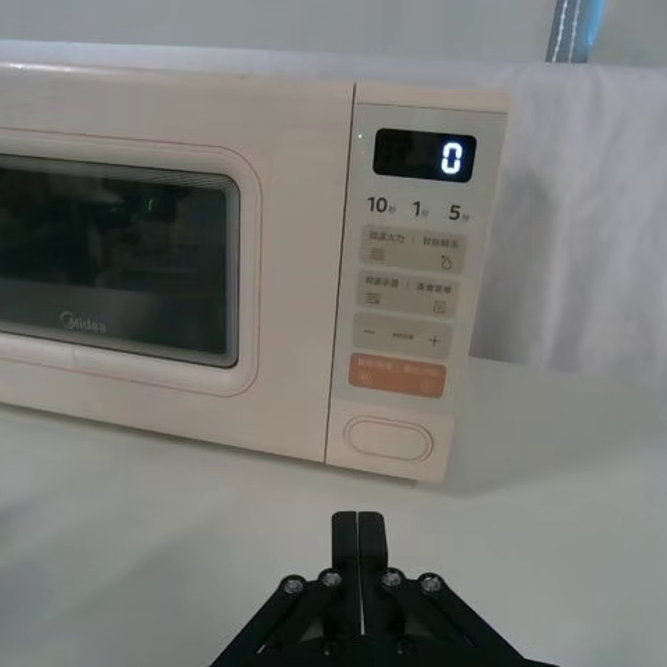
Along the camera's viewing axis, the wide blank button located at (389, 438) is 35.7 cm out.
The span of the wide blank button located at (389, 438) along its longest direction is 5.9 cm.
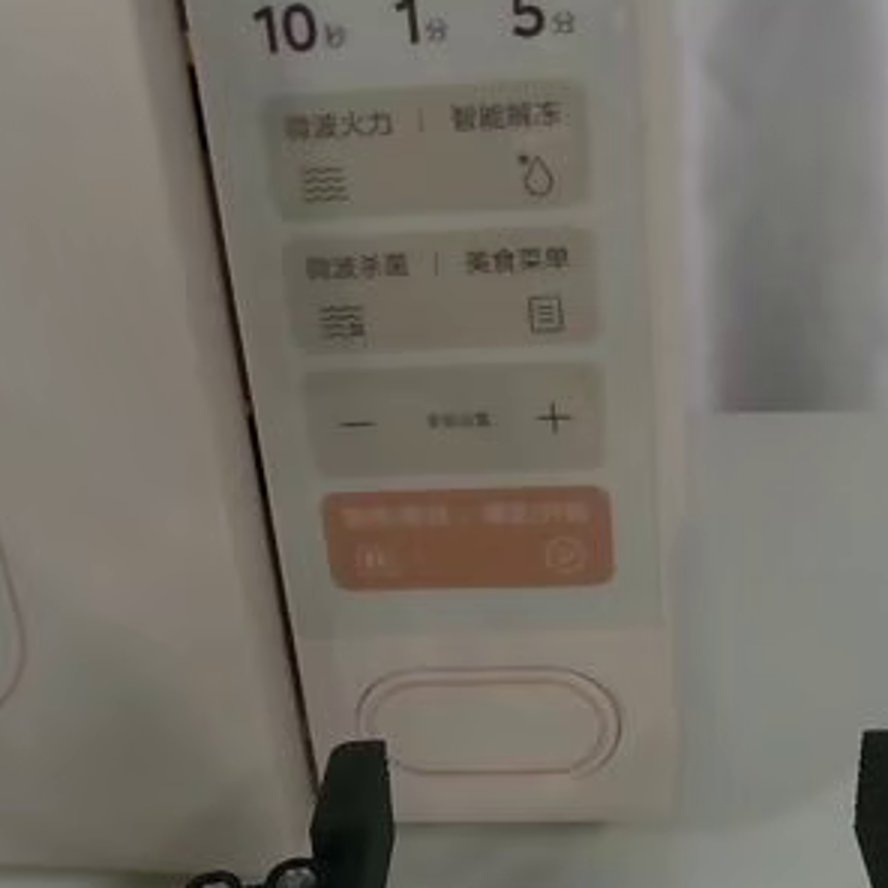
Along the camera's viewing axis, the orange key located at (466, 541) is 24.2 cm out.
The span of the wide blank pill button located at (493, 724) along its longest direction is 5.8 cm.
